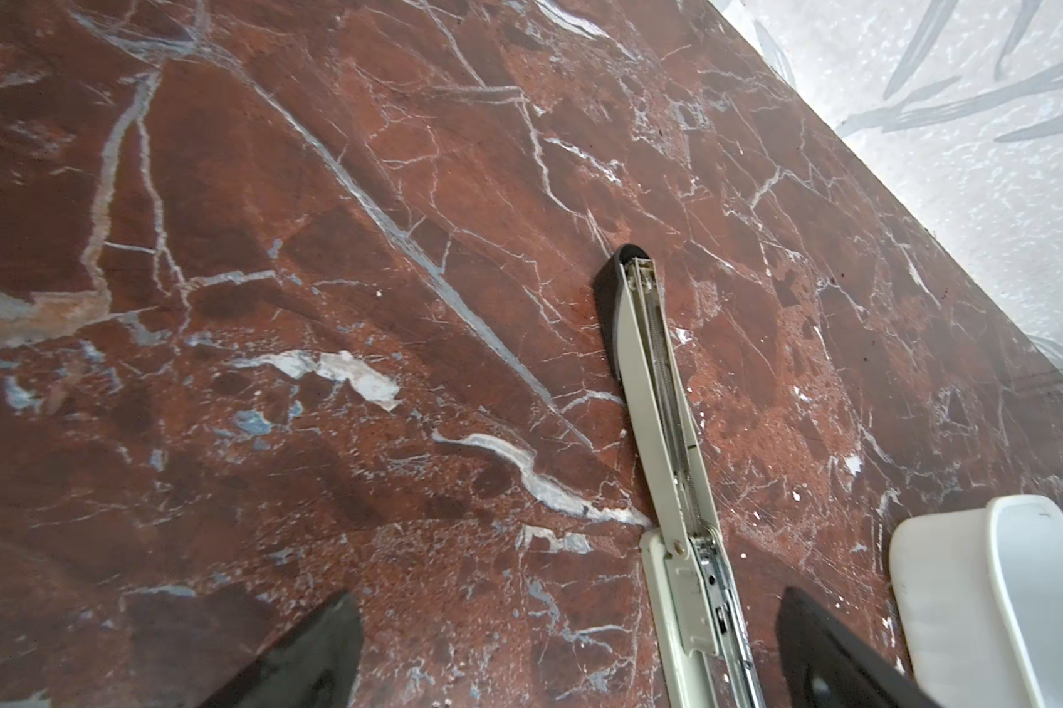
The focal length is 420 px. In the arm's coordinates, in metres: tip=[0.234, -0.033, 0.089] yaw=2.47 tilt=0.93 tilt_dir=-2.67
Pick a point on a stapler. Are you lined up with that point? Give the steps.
Stapler: at (657, 401)
Going straight down, the gripper lands at: (457, 585)
Gap right in the picture ≈ 0.085 m
Gap up in the picture ≈ 0.074 m
Picture right, in the arm's axes = (cos(yaw), sin(yaw)) = (cos(2.47), sin(2.47)) = (-0.783, 0.622)
Picture up, in the arm's axes = (-sin(yaw), cos(yaw)) = (-0.622, -0.783)
Move = gap right · picture right + gap up · picture up = 0.085 · (-0.783, 0.622) + 0.074 · (-0.622, -0.783) = (-0.113, -0.005) m
Goal = tip + move = (0.234, -0.033) + (-0.113, -0.005) = (0.121, -0.038) m
Distance to move = √((-0.113)² + (-0.005)²) = 0.113 m
Lined up (within 0.02 m)? 0.113 ≥ 0.02, so no
